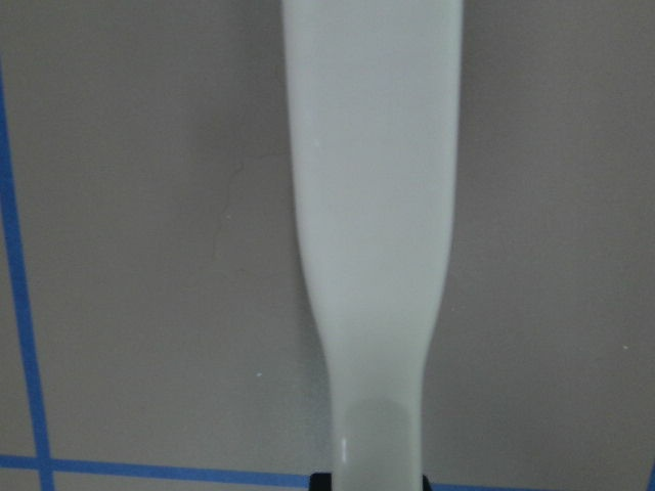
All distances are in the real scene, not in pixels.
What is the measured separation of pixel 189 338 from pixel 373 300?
0.627ft

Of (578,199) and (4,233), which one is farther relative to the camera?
(4,233)

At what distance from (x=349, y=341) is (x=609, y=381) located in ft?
0.75

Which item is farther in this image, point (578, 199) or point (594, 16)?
point (578, 199)

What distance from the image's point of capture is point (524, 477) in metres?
0.31

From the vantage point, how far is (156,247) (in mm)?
277

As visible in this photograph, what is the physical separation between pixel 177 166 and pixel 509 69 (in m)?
0.18

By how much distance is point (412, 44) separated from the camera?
5.08 inches

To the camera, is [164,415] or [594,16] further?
[164,415]

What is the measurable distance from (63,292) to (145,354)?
62 mm

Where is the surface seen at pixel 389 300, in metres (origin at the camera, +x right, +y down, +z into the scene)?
(0.017, 0.016, 0.135)

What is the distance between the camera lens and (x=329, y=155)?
13.4 centimetres

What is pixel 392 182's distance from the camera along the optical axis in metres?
0.13

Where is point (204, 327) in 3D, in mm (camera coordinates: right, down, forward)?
(-77, 52, 291)

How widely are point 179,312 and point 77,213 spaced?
0.269 feet

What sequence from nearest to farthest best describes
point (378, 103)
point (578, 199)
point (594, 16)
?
point (378, 103) < point (594, 16) < point (578, 199)

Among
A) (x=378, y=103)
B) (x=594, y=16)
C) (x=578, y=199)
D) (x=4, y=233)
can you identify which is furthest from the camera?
(x=4, y=233)

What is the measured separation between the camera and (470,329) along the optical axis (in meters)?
0.28

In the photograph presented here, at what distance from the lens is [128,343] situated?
0.971ft

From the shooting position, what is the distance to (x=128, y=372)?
302mm

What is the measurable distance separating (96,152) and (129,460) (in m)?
0.21

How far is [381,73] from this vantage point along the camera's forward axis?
0.420ft

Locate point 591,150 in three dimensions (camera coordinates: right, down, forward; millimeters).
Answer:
(139, -50, 251)
